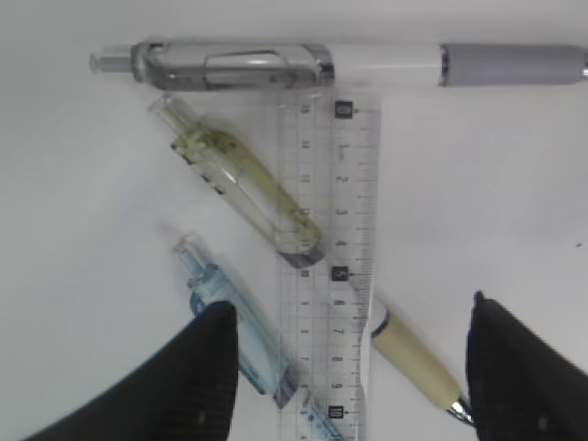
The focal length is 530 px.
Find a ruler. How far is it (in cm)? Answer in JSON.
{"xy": [327, 128], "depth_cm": 15.5}
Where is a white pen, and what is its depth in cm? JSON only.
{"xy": [173, 65], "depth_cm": 14.0}
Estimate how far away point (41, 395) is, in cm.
17.9
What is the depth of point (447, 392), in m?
0.18
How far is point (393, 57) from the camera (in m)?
0.15
